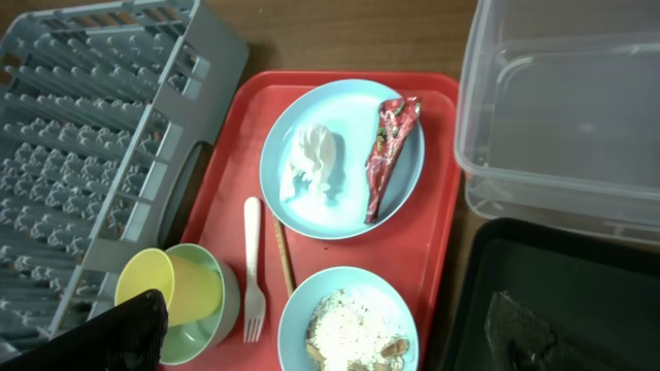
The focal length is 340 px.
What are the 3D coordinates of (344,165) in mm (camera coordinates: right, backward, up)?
(20, -369, 21)

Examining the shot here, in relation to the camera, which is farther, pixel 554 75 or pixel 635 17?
pixel 554 75

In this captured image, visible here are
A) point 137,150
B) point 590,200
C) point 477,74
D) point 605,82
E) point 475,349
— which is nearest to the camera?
point 590,200

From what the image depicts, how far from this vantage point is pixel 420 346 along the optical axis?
279mm

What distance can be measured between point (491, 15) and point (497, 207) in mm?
161

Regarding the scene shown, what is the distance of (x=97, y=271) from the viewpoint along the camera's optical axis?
0.36m

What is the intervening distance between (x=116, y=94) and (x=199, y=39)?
0.771 ft

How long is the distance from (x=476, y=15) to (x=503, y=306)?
9.87 inches

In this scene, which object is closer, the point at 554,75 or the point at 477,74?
the point at 477,74

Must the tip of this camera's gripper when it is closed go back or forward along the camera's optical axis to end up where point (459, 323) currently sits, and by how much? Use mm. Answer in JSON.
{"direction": "forward", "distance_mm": 183}

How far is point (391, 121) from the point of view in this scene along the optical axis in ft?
1.14

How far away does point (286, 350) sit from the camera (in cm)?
29.3

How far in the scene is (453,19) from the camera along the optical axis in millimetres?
387

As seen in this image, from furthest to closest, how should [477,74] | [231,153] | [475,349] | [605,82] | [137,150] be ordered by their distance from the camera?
[231,153]
[137,150]
[605,82]
[475,349]
[477,74]

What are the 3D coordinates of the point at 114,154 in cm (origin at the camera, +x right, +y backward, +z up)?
(-32.4, -50.7, 4.6)

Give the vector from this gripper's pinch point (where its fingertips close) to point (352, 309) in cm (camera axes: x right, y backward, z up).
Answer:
(2.4, -21.5, -8.1)

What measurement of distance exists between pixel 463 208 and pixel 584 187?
0.12 m

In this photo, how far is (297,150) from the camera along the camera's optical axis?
1.277 feet

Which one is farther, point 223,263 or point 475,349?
point 223,263

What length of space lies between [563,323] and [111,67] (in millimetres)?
723

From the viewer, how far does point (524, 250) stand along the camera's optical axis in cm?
28.5

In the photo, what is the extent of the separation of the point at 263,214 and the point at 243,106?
0.16 meters

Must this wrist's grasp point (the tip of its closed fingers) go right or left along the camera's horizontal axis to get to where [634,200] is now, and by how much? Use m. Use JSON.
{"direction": "right", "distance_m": 0.185}

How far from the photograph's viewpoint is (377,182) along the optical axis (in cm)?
33.9

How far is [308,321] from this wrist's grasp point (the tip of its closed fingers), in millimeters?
243

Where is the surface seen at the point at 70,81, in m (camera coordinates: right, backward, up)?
(-0.441, -0.570, 0.177)

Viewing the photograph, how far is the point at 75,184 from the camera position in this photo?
512 mm
